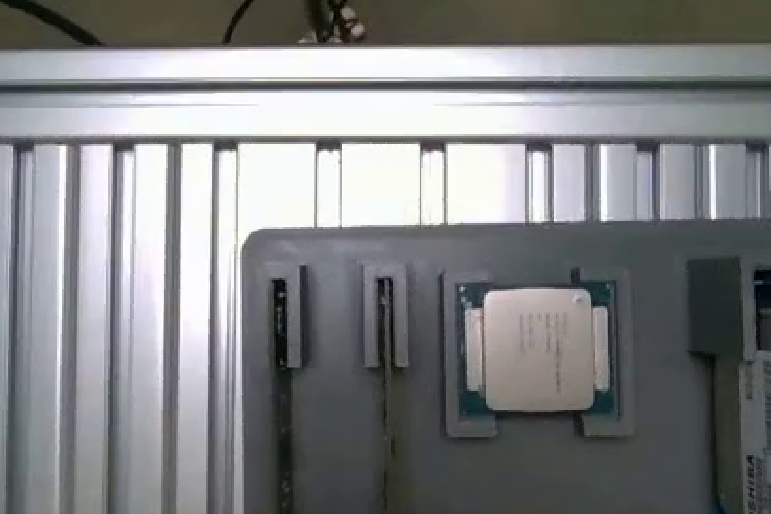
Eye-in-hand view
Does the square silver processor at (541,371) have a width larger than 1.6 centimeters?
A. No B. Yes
B. Yes
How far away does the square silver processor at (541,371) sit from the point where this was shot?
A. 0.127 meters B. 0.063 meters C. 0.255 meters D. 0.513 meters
C. 0.255 meters
